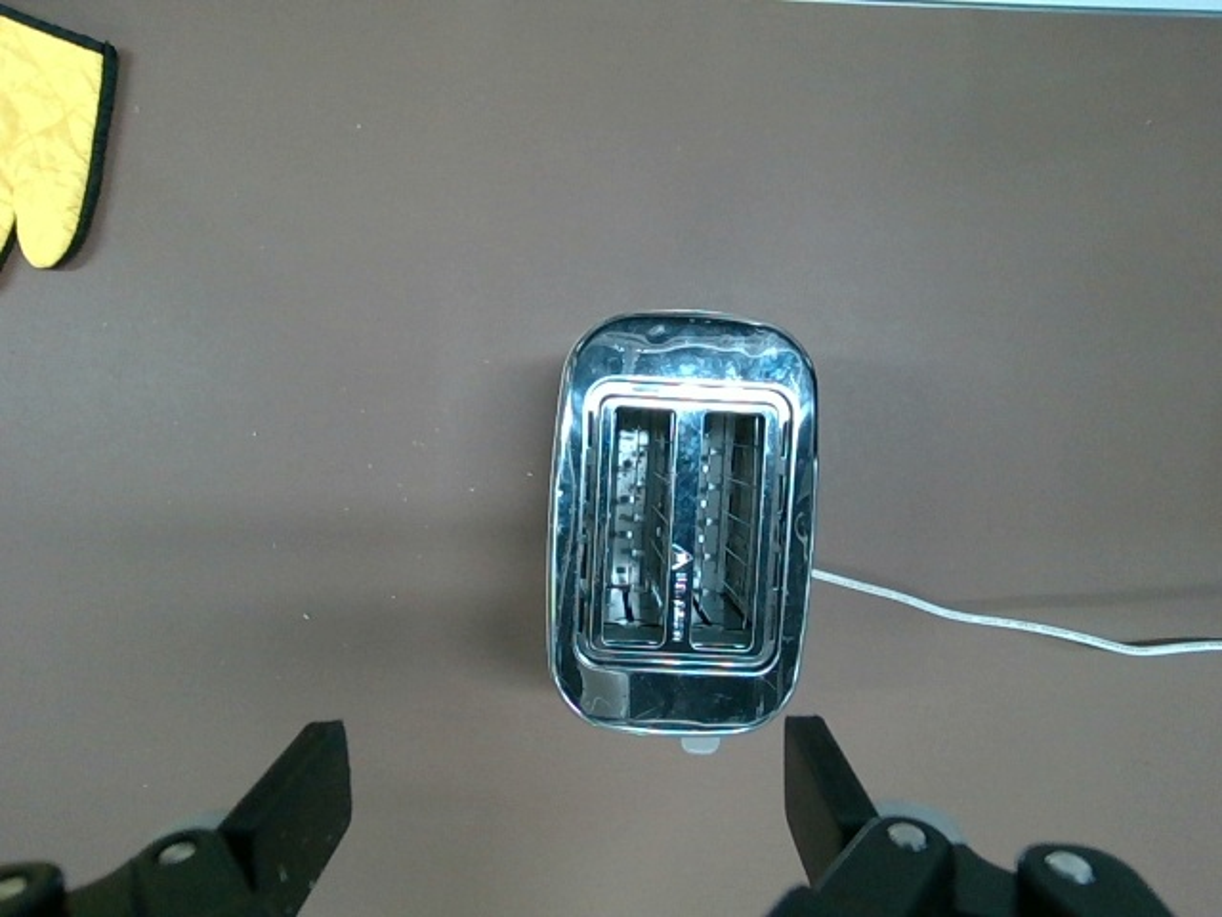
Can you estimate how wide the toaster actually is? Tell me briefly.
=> Close to 15.4 cm.
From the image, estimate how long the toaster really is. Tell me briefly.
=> Estimated 24.9 cm.
